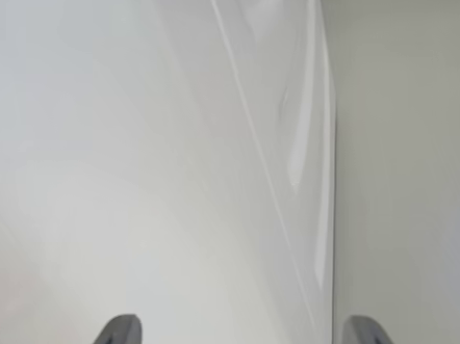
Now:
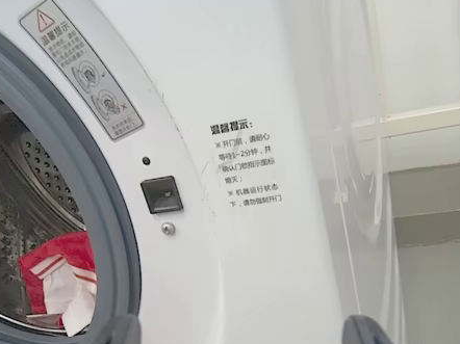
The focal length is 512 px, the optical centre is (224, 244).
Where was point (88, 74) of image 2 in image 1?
out of view
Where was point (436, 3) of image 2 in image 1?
out of view
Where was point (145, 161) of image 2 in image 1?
out of view
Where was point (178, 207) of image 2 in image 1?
out of view
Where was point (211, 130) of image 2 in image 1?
out of view
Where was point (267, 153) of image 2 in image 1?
out of view
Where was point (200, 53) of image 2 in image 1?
out of view
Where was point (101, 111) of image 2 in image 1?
out of view
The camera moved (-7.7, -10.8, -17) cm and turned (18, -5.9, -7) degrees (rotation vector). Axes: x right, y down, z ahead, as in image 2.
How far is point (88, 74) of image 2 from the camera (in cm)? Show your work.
Match in image 1: out of view, so can't triangulate
Estimated depth ≈ 26.8 cm
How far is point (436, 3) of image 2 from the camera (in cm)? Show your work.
Match in image 1: out of view, so can't triangulate
Estimated depth ≈ 83.1 cm
